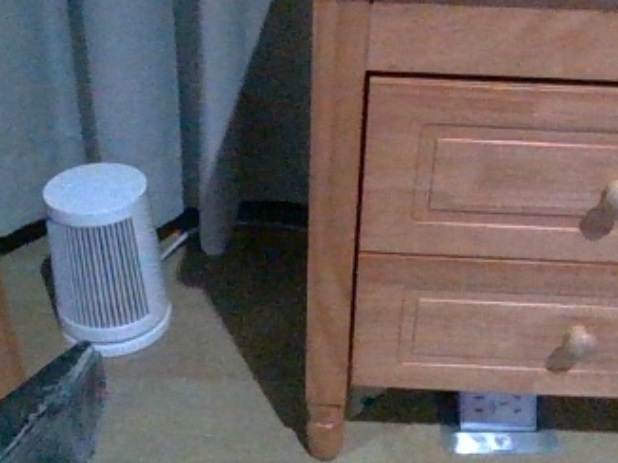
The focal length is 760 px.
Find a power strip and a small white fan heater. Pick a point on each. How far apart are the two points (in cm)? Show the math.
Power strip: pixel (497, 416), depth ≈ 76.6 cm
Small white fan heater: pixel (105, 253), depth ≈ 82.5 cm
Offset in the image plane ≈ 44.6 cm
Depth offset = 82.5 - 76.6 = 5.9 cm
Straight-line distance = √(offset in the image plane² + depth offset²) = √(44.6² + 5.9²) = 45.0 cm
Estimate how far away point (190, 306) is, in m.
0.93
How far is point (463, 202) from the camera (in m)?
0.57
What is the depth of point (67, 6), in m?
0.88
